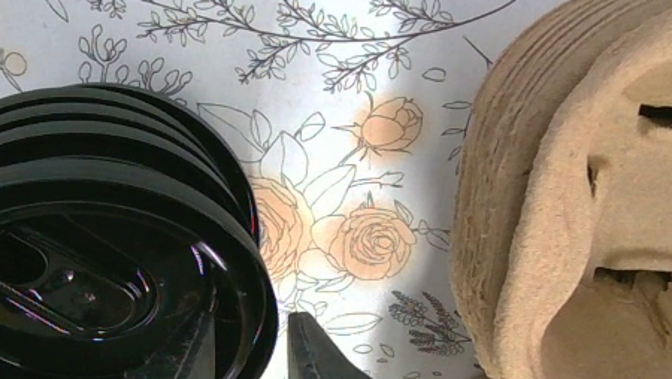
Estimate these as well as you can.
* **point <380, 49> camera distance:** 0.198 m
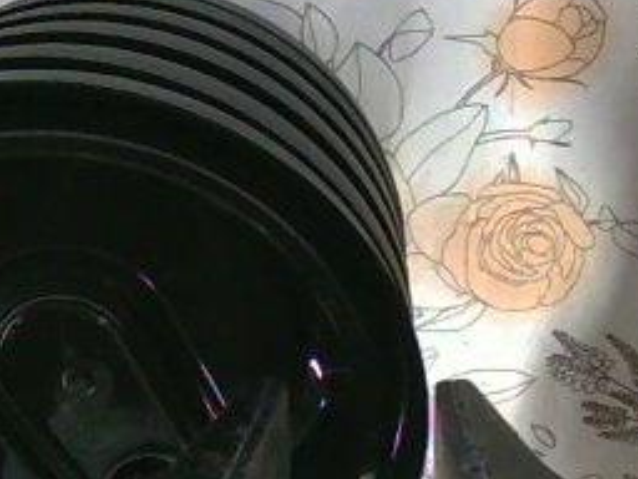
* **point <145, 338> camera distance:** 0.144 m
